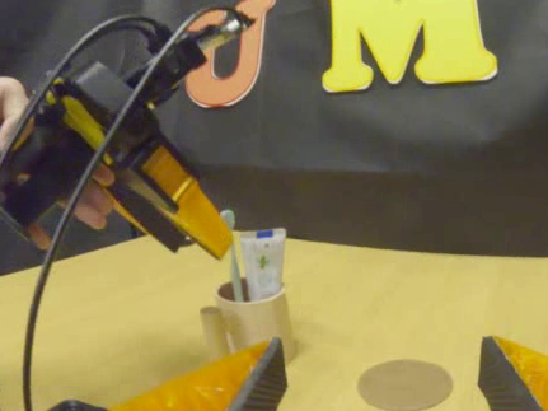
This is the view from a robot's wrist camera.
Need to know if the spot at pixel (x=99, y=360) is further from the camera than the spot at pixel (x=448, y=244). no
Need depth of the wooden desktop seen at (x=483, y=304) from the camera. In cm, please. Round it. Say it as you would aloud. fifty centimetres
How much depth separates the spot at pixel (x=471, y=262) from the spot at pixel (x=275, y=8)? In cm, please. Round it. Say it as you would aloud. twenty-two centimetres
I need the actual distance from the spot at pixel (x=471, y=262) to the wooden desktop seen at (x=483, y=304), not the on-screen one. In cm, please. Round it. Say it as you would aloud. seventeen centimetres
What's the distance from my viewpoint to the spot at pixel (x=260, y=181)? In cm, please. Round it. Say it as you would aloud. ninety-seven centimetres
